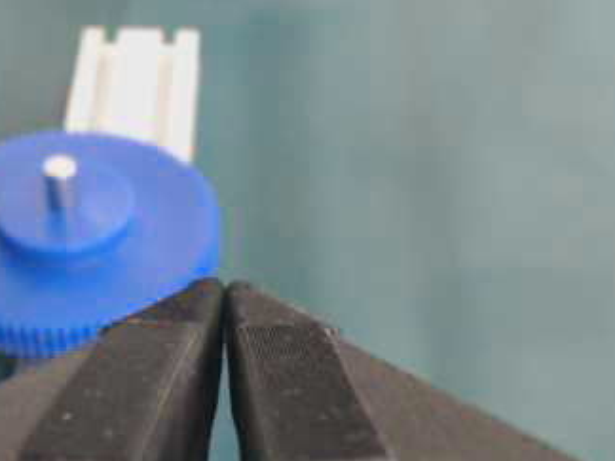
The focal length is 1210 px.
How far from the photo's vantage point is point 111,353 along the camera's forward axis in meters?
0.126

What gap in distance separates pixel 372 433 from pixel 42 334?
299mm

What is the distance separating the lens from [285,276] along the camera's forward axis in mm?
502

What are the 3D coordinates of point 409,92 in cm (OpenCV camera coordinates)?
(5.2, -7.1, 62.7)

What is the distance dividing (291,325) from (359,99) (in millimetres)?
488

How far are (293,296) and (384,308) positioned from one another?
0.037m

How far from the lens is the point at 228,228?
52.7 centimetres

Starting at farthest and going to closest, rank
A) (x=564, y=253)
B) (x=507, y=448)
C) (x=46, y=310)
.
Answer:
(x=564, y=253) → (x=46, y=310) → (x=507, y=448)

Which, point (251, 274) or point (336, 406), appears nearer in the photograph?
point (336, 406)

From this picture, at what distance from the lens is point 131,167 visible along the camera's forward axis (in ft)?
1.520

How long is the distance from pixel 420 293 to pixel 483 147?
0.118 meters

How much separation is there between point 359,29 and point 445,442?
59.2 cm

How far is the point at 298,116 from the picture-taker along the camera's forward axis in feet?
1.983

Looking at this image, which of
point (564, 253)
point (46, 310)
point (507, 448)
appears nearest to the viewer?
point (507, 448)

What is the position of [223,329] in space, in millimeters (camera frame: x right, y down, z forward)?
(-11, 13, 156)

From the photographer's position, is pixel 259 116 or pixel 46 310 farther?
pixel 259 116

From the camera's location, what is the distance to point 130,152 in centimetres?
47.0

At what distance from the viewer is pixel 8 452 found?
0.100 m

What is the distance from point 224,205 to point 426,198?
0.299ft

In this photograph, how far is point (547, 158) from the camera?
1.910 ft

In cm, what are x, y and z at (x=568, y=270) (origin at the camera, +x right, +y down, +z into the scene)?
(11.1, 1.7, 51.7)

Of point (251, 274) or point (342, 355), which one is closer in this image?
point (342, 355)

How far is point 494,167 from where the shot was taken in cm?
57.4
